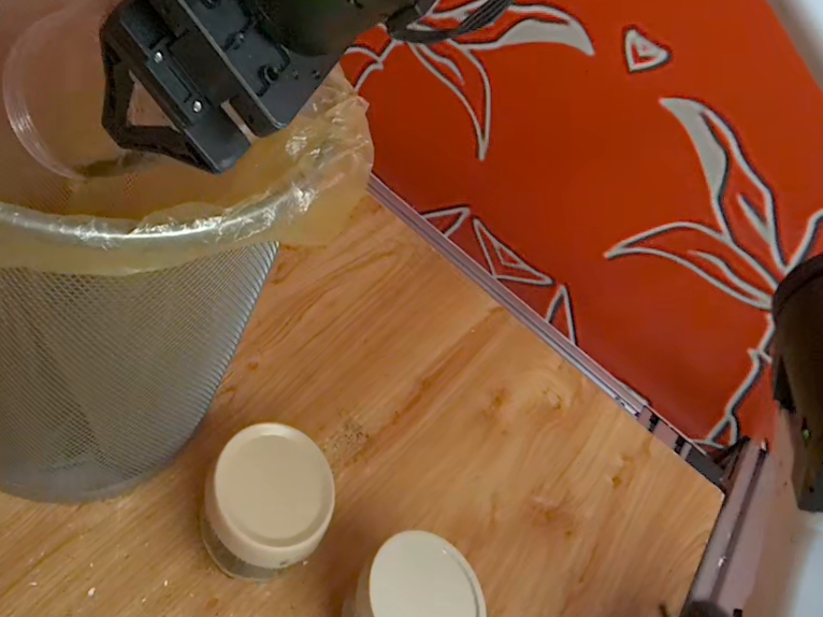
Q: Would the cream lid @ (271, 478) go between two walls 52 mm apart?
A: nope
